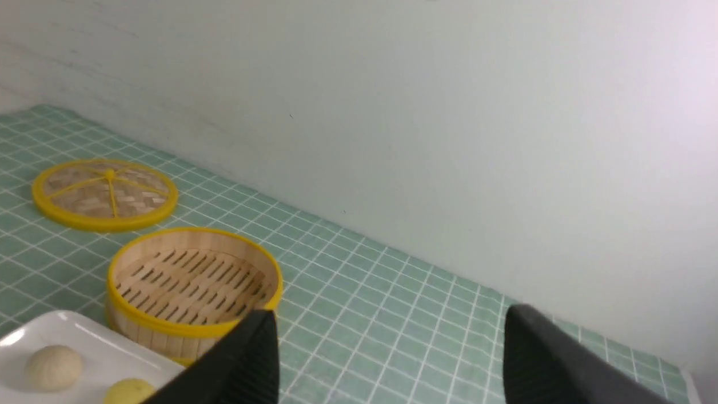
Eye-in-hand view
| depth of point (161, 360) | 618 mm. |
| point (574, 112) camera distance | 806 mm. |
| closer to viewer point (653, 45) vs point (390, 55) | Point (653, 45). |
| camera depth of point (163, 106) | 1089 mm. |
